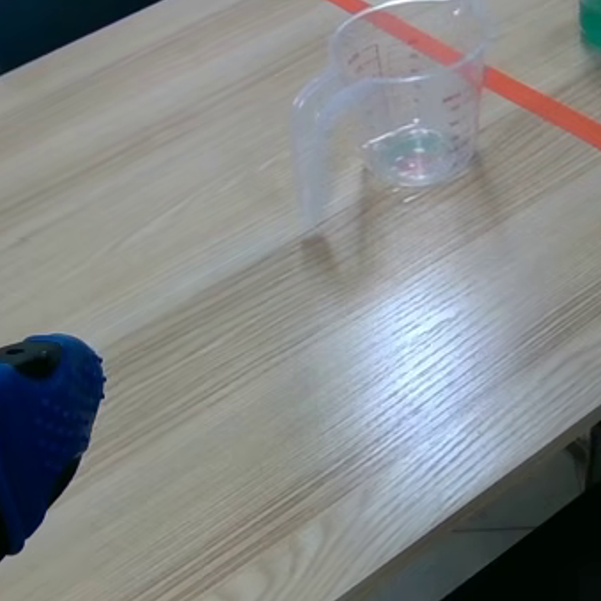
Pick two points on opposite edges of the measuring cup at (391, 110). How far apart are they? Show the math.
Real size ~ 10.7 cm
Edge pixels: (293, 120), (477, 103)
Size in pixels = sqrt((477 - 293)**2 + (120 - 103)**2) = 185 px
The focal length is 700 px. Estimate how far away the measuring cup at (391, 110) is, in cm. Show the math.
Depth = focal length * real size / size in pixels = 700 * 10.7 / 185 = 40.5 cm
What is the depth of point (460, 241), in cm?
40.7
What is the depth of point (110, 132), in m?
0.549
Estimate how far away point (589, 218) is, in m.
0.399
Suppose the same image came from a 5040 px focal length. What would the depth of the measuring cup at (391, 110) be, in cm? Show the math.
Depth = focal length * real size / size in pixels = 5040 * 10.7 / 185 = 291.5 cm
